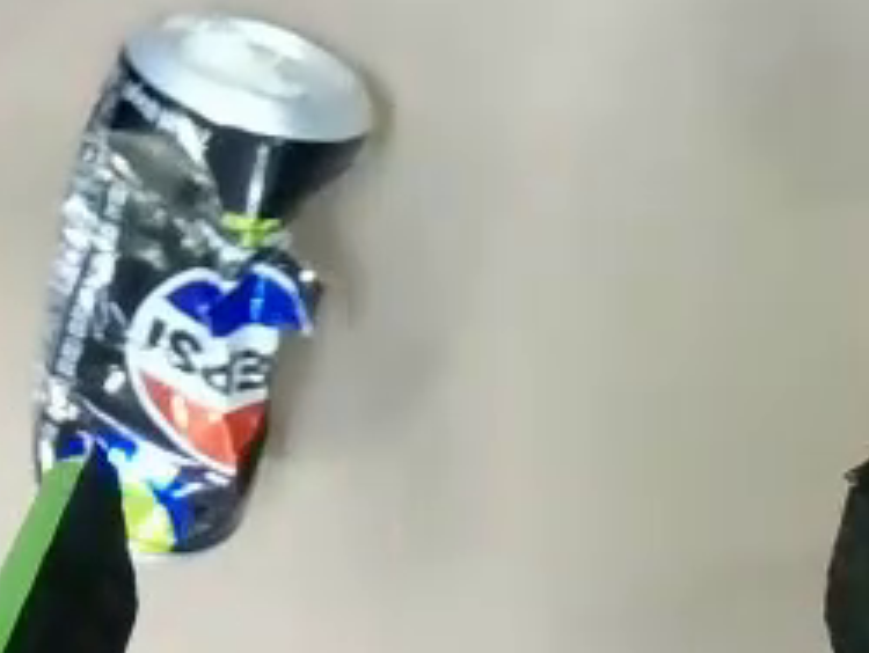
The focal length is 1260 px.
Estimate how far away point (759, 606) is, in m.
0.27
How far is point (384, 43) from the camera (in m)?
0.27
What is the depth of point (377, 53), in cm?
27.0
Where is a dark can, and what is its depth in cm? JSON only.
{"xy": [220, 119], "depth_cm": 23.2}
